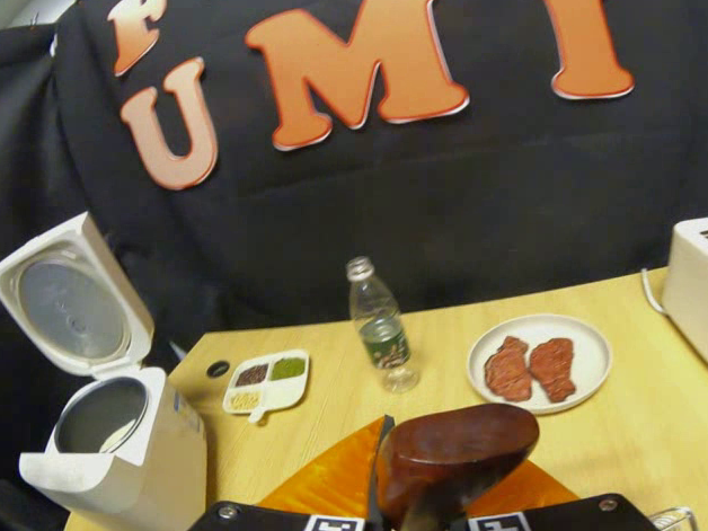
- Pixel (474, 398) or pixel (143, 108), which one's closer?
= pixel (474, 398)
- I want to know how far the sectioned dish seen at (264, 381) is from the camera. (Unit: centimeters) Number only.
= 61.1
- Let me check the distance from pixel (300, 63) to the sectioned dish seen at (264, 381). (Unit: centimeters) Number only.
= 65.1
